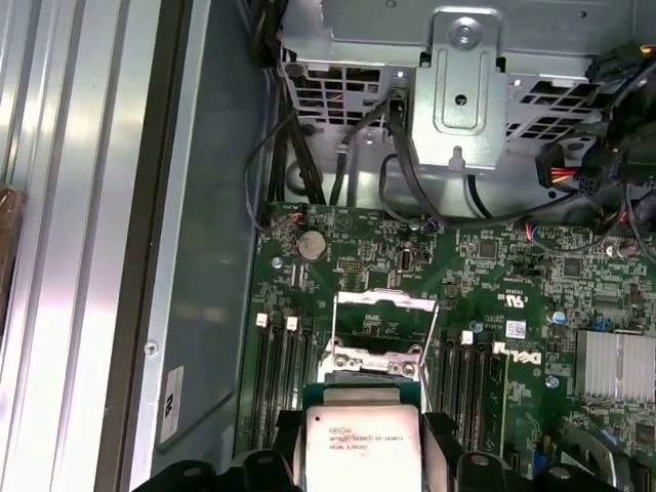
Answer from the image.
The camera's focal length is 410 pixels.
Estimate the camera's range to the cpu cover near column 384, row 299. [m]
The depth is 0.284 meters.
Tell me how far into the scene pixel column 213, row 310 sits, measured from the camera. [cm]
About 22.2 centimeters.
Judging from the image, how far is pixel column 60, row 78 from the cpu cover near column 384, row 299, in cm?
It's about 32.8 centimeters.
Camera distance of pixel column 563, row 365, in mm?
Depth: 272 millimeters.
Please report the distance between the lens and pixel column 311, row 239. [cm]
Pixel column 311, row 239 sits about 28.5 centimeters away.
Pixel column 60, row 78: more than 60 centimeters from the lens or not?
no
